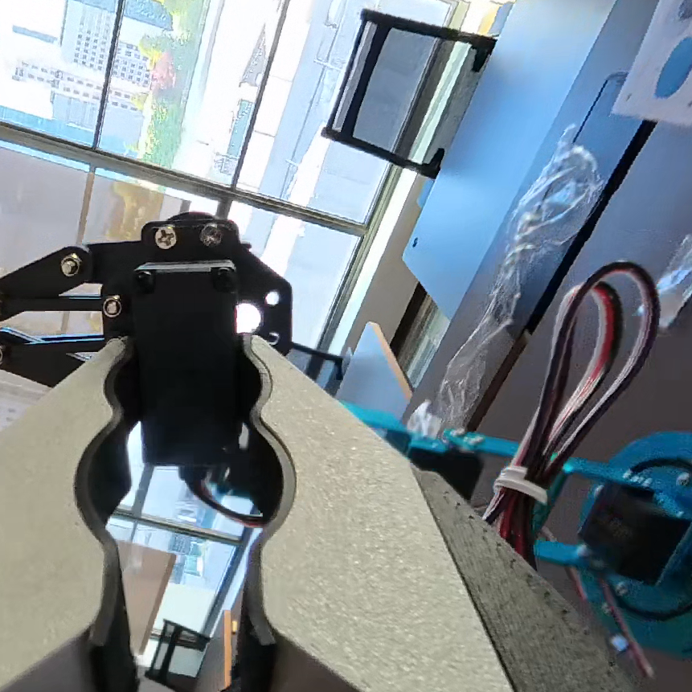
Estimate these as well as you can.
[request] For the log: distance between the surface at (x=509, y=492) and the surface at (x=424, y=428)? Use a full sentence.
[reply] The surface at (x=424, y=428) lies at a distance from the surface at (x=509, y=492) of about 60.0 cm.
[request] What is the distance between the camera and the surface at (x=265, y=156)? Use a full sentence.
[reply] The surface at (x=265, y=156) is at a depth of 367.9 cm.
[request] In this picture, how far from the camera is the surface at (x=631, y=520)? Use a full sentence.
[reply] From the viewpoint of this photo, the surface at (x=631, y=520) is 38.5 cm away.
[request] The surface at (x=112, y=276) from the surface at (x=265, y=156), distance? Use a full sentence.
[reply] The distance separating the surface at (x=112, y=276) and the surface at (x=265, y=156) is roughly 370.2 cm.
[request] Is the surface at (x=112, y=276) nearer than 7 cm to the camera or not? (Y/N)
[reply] N
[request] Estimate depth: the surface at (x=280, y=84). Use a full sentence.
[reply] The surface at (x=280, y=84) is at a depth of 354.8 cm.
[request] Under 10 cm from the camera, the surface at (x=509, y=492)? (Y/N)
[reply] N
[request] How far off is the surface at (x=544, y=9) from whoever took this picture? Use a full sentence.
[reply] From the viewpoint of this photo, the surface at (x=544, y=9) is 190.8 cm away.
